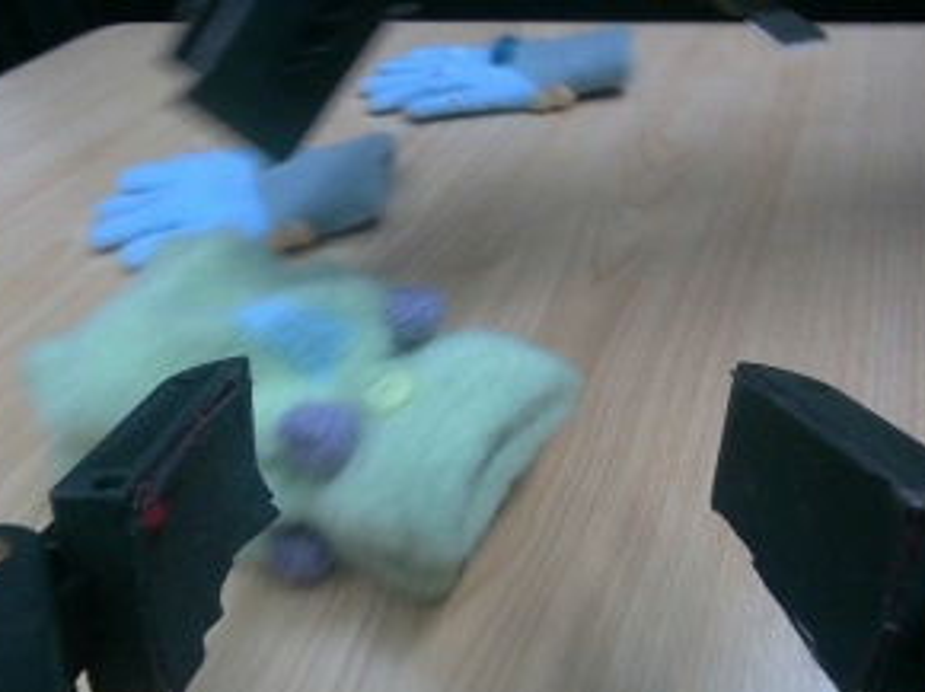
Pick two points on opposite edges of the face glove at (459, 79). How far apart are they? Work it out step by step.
Actual size ≈ 13.2 cm
Endpoints: (361, 88), (631, 64)
Size in the image = √((631 − 361)² + (88 − 64)²) = 271 px
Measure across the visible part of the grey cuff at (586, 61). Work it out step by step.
Actual size ≈ 4.9 cm
Endpoints: (522, 71), (629, 56)
Size in the image = √((629 − 522)² + (71 − 56)²) = 108 px
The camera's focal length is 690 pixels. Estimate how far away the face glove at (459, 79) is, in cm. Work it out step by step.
Depth = focal length × actual size / size in the image = 690 × 13.2 / 271 = 33.6 cm
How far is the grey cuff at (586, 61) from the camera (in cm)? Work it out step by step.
Depth = focal length × actual size / size in the image = 690 × 4.9 / 108 = 31.3 cm
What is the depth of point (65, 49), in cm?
52.1
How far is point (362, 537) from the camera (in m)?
0.14
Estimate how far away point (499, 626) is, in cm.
14.1
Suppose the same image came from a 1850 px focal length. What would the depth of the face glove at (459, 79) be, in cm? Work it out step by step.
Depth = focal length × actual size / size in the image = 1850 × 13.2 / 271 = 90.1 cm
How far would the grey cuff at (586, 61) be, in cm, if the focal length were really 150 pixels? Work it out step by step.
Depth = focal length × actual size / size in the image = 150 × 4.9 / 108 = 6.8 cm
